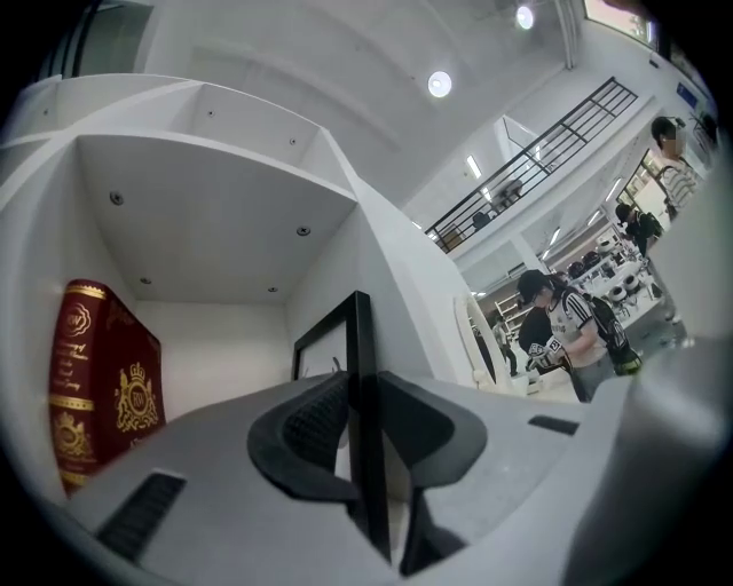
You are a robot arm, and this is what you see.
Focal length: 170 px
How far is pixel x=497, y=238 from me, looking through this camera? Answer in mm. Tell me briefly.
In this image, the depth of pixel x=497, y=238 is roughly 2814 mm.

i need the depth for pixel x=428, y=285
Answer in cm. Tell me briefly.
In camera coordinates, pixel x=428, y=285 has a depth of 84.8 cm.

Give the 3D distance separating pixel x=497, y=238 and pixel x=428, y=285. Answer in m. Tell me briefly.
distance from pixel x=497, y=238 to pixel x=428, y=285 is roughly 3.162 m

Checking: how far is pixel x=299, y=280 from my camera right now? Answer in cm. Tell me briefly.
From where the picture was taken, pixel x=299, y=280 is about 25.2 cm away.

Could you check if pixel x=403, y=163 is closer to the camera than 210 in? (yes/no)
Yes

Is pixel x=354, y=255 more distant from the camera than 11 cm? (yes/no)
Yes

